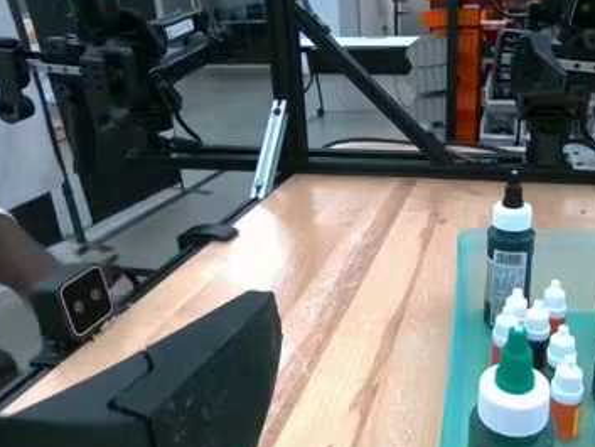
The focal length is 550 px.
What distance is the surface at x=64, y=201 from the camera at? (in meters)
2.635 m
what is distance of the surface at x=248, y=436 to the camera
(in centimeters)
8.9 cm
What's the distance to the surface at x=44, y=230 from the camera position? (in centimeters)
255.0 cm
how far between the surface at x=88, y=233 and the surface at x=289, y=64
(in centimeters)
224.0 cm
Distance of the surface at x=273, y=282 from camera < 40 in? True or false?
True
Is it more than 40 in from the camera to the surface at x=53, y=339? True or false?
False
